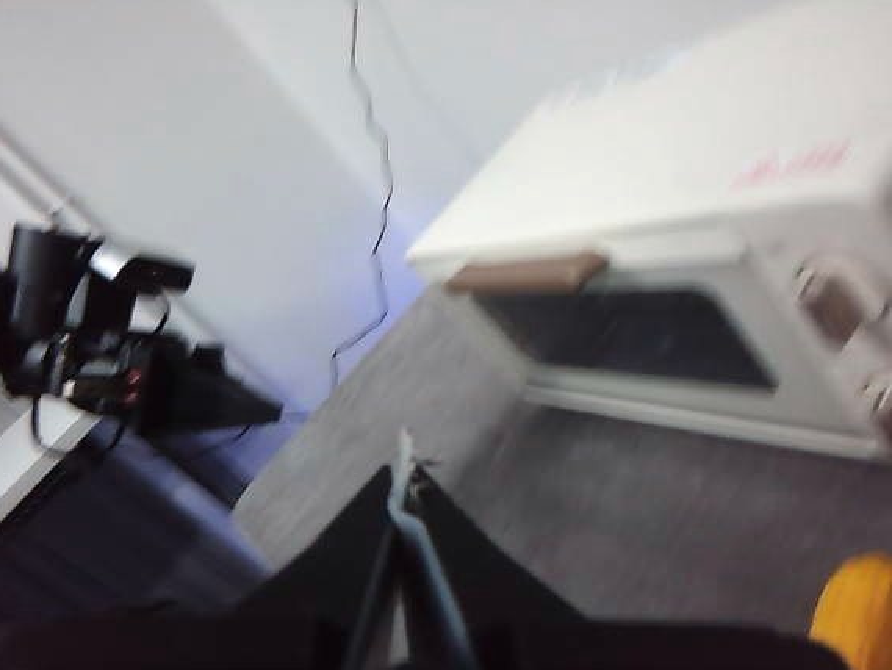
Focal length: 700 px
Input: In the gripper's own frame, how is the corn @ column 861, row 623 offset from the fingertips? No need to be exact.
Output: Right: 20 centimetres / down: 15 centimetres / forward: 13 centimetres
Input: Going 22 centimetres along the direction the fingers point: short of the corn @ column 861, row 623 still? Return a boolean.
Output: False
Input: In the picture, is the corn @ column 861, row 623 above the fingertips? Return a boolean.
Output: False
